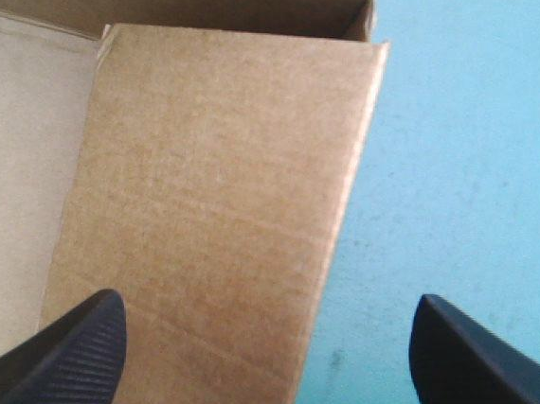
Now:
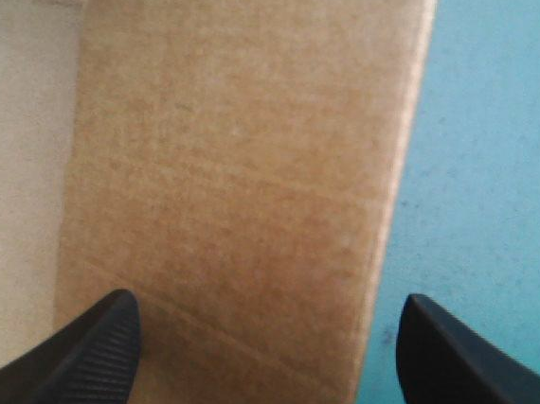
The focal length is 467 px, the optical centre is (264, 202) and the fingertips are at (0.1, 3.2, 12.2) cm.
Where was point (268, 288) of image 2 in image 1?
[236, 301]
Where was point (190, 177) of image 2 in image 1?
[178, 211]
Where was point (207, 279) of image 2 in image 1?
[185, 294]
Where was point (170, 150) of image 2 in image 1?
[162, 189]
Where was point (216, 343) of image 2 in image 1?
[190, 346]
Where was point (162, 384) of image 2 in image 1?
[139, 381]
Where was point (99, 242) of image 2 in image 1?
[91, 261]
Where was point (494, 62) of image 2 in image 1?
[437, 128]
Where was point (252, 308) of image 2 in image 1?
[221, 317]
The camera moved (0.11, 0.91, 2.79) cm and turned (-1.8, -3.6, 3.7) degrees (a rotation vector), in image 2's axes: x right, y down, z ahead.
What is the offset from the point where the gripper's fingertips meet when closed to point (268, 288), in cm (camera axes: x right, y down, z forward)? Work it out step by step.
Same point in image 1: (236, 301)
Lens distortion: small
Corrected for the turn = (236, 301) rotated by (1.8, 3.6, -3.7) degrees = (271, 286)
Parallax in x = 271 − 268 = 3 px, too small to triangulate
Estimated depth ≈ 10.0 cm
Right of the camera = (x − centre x) × depth / focal length = (268 − 264) × 10.0 / 467 = 0.1 cm
Down from the camera = (y − centre y) × depth / focal length = (288 − 202) × 10.0 / 467 = 1.8 cm
Offset = (right, down, depth) − fingertips = (0.1, 1.8, 10.0) − (0.1, 3.2, 12.2) = (0.0, -1.4, -2.2) cm
Between the fingers? no
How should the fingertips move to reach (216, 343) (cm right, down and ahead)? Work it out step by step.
Same point in image 1: (190, 346)
Lens distortion: small
Corrected for the turn = (190, 346) rotated by (1.8, 3.6, -3.7) degrees = (229, 333)
Parallax in x = 229 − 216 = 13 px
Pixels from centre = 229 − 264 = -35 px
Depth = (focal length × move right − pixels from centre × move ahead) / parallax = (467 × 0.11 − (-35) × 2.79) / 13 = (51.37 − (-97.65)) / 13 = 149.02 / 13 = 11.5 cm
Right of the camera = (x − centre x) × depth / focal length = (216 − 264) × 11.5 / 467 = -1.2 cm
Down from the camera = (y − centre y) × depth / focal length = (343 − 202) × 11.5 / 467 = 3.5 cm
Offset = (right, down, depth) − fingertips = (-1.2, 3.5, 11.5) − (0.1, 3.2, 12.2) = (-1.3, 0.3, -0.7) cm
Between the fingers? yes
